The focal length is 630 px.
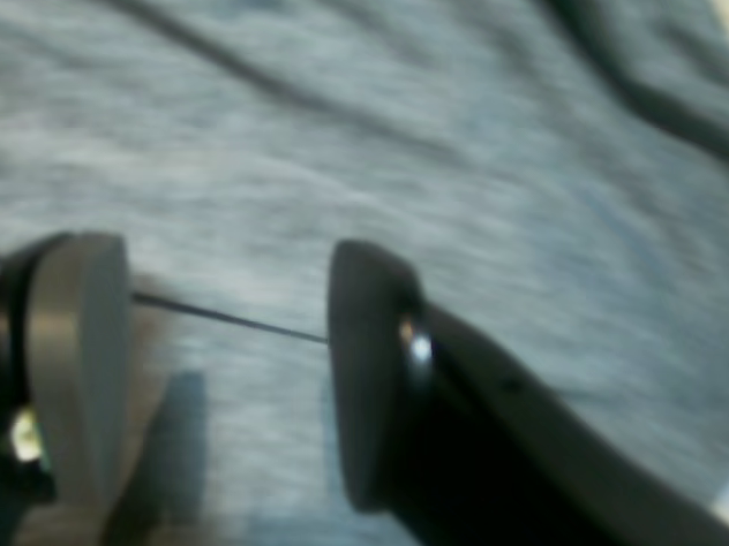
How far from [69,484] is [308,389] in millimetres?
119

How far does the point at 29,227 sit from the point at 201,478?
3.68 inches

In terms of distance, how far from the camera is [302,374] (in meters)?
0.200

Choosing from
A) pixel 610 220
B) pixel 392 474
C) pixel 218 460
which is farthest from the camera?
pixel 610 220

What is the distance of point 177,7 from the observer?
0.708 ft

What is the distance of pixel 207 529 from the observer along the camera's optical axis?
0.589 ft

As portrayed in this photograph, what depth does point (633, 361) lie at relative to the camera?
0.806 ft

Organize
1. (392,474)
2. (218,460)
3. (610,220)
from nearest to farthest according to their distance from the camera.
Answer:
1. (392,474)
2. (218,460)
3. (610,220)

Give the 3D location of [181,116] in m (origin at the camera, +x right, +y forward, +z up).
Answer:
(-0.060, 0.206, 0.052)

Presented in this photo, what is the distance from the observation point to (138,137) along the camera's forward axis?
0.654ft

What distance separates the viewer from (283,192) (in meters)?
0.214

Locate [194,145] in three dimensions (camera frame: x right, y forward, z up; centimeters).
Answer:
(-5.6, 20.6, 4.2)

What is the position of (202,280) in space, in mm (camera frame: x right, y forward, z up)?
(-51, 196, -2)

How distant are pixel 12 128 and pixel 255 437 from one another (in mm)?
124

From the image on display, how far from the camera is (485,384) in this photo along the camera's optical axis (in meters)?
0.081

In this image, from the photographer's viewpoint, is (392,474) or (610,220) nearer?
(392,474)

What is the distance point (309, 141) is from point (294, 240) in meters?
0.036

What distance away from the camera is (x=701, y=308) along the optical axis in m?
0.261

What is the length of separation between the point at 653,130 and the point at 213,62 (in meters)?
0.168

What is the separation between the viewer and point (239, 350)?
195 millimetres

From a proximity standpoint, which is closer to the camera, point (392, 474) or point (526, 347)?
point (392, 474)

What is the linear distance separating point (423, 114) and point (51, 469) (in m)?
0.190

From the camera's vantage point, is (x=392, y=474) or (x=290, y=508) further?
(x=290, y=508)
